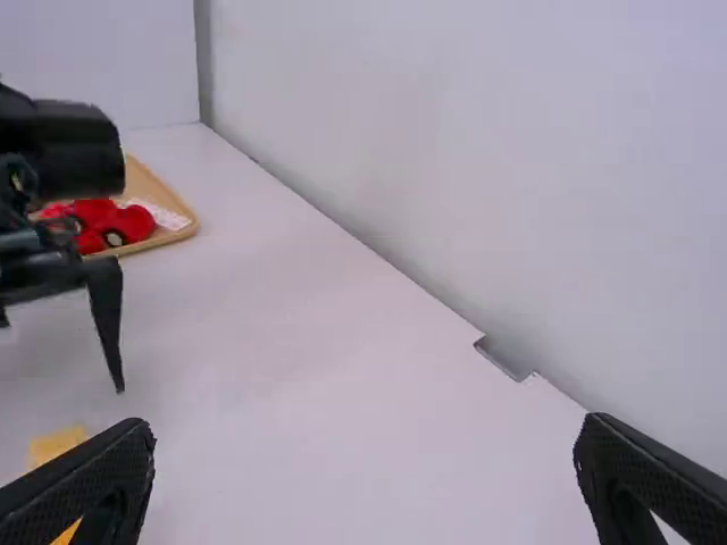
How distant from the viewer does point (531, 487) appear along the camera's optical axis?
37.1 centimetres

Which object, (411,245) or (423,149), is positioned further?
(411,245)

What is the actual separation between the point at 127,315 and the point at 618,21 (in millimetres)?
518

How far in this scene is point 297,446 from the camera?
0.365 metres

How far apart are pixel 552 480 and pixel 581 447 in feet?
1.106

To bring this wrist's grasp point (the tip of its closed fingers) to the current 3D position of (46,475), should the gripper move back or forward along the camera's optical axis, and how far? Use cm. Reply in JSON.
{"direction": "back", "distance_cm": 2.7}

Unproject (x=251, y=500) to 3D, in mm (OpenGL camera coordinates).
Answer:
(-83, -163, -324)

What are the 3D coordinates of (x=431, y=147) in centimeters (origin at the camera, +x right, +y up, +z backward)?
(7.9, 15.6, -53.1)

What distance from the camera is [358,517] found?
32.7 cm

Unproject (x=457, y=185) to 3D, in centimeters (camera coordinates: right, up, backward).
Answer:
(10.8, 10.7, -51.9)

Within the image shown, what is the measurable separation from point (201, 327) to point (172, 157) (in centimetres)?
42.5

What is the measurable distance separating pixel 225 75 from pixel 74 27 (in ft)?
0.783

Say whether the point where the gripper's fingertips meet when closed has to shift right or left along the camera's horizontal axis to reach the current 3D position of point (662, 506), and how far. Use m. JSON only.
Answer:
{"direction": "right", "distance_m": 0.046}

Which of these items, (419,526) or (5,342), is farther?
(5,342)

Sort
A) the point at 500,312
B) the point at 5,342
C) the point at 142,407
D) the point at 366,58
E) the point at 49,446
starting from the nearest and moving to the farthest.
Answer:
the point at 49,446 → the point at 142,407 → the point at 5,342 → the point at 500,312 → the point at 366,58

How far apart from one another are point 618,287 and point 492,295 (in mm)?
142

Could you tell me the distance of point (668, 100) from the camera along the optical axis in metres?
0.349

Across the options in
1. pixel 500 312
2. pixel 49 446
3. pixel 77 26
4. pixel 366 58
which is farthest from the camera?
pixel 77 26

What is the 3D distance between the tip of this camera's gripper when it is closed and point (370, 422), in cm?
31.5

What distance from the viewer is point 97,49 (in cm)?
71.8

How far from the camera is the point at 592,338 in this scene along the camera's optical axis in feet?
1.478

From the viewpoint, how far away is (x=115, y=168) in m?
0.337

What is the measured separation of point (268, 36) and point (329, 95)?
6.72 inches

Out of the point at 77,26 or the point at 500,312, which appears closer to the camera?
the point at 500,312

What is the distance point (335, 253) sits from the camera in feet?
1.974

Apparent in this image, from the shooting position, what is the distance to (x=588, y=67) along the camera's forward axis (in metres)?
0.383

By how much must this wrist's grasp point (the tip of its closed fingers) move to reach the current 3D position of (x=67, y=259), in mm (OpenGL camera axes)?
(-186, 46, -180)
